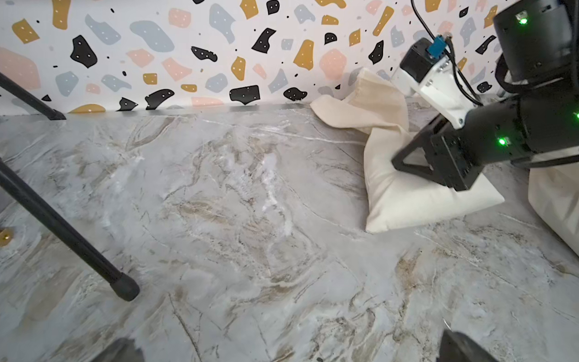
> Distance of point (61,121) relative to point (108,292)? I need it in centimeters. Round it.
28 cm
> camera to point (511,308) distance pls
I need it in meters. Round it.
0.37 m
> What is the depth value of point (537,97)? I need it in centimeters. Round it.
26 cm
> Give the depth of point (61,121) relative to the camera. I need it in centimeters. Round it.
45 cm
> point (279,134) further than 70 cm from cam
no
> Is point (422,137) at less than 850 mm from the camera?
yes
